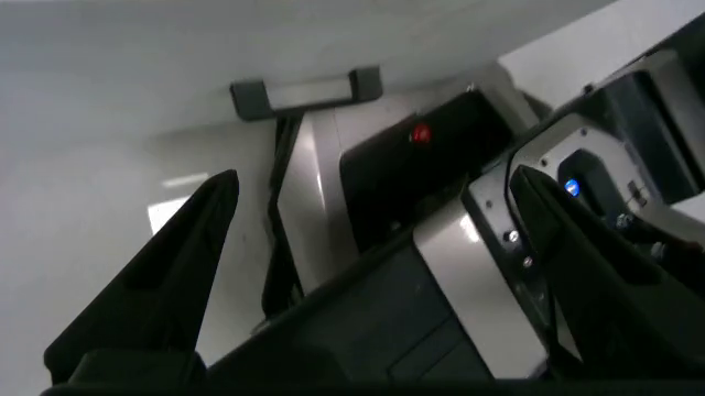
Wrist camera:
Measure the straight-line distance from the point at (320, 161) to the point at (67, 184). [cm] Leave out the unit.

42.2

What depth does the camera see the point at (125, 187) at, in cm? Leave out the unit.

57.7

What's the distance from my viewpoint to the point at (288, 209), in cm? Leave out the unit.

41.1

